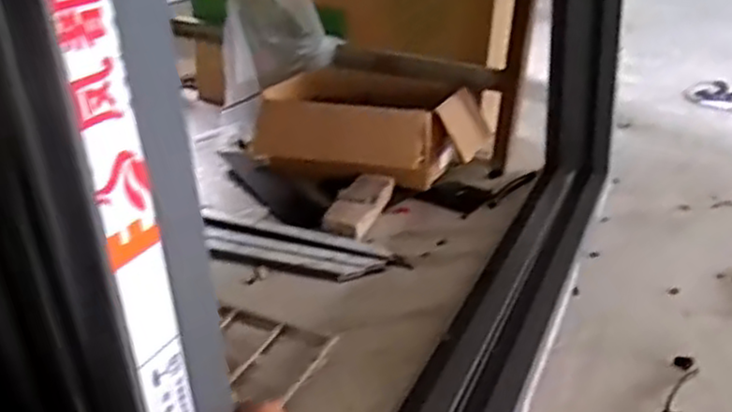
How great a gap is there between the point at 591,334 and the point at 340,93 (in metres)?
0.884

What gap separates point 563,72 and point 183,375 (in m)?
1.353

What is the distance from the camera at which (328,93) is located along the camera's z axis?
5.760 feet

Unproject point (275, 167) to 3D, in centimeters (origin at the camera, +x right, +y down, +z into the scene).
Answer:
(-19.5, -8.4, 158.9)

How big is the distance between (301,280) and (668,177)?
0.985m

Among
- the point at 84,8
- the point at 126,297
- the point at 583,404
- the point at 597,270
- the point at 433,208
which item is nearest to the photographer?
the point at 84,8

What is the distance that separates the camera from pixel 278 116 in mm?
1548

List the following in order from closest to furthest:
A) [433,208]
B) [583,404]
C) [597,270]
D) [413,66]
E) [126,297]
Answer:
[126,297], [583,404], [597,270], [433,208], [413,66]

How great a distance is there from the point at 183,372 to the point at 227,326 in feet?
2.676

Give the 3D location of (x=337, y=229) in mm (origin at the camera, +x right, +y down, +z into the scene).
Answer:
(-53, 44, 1359)

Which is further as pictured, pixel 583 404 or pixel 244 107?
pixel 244 107

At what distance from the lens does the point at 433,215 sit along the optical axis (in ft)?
4.883

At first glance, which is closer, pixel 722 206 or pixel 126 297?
pixel 126 297

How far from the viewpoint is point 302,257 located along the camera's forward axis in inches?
50.45

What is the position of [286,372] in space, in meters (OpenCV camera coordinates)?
(-0.109, 0.228, 1.011)

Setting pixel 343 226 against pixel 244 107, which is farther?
pixel 244 107

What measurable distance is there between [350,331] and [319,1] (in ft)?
3.031

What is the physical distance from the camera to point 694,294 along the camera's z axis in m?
1.274

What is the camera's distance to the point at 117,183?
0.221 m

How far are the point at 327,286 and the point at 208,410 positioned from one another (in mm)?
920

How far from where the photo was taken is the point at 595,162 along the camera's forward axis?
1.508 meters

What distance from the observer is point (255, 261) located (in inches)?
50.54

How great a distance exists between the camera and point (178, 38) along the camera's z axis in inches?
75.19
